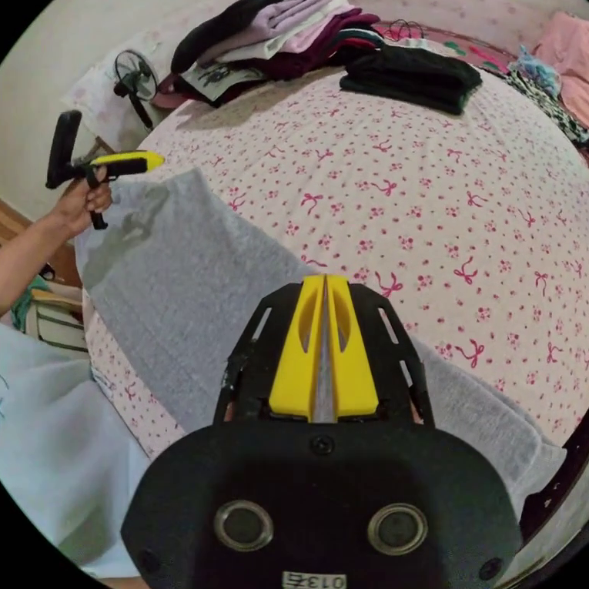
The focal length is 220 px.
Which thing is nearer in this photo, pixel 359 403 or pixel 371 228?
pixel 359 403

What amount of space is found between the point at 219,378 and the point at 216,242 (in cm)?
18.1

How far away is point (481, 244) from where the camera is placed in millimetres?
216

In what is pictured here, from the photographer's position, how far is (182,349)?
27.8 cm

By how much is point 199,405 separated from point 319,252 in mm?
254

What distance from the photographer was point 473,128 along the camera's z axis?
262 mm

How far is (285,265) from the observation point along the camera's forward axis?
252mm

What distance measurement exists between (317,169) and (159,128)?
0.794 meters

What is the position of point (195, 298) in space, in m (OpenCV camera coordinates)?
(-0.140, 0.006, 0.290)

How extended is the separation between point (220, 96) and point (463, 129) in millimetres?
656

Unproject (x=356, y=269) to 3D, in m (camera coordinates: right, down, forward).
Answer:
(0.076, -0.031, 0.256)

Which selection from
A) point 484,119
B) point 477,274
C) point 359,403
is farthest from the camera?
point 484,119

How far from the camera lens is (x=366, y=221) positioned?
271mm

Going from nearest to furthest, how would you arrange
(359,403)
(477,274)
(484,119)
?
1. (359,403)
2. (477,274)
3. (484,119)

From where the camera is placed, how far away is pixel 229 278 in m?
0.274

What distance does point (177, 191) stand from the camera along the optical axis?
35.8 cm

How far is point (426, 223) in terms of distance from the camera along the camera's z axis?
246 millimetres

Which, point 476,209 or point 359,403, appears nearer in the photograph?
point 359,403

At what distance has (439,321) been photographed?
0.213 metres

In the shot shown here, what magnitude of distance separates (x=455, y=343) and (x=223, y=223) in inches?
13.38

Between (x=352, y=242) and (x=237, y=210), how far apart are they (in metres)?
0.198

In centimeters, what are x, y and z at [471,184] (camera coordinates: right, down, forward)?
(27.8, -17.3, 23.9)
